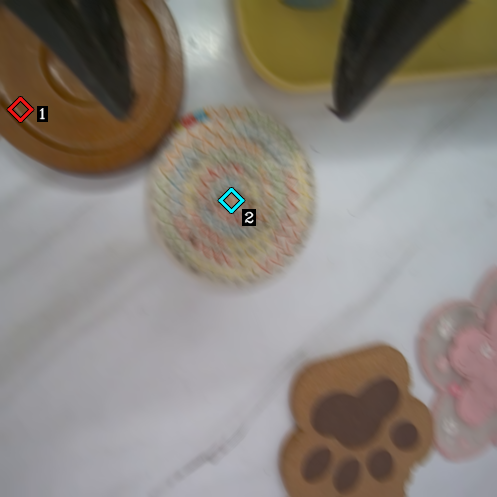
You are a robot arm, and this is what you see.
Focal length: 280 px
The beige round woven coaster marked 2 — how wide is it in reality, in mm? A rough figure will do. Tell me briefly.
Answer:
That'd be about 103 millimeters.
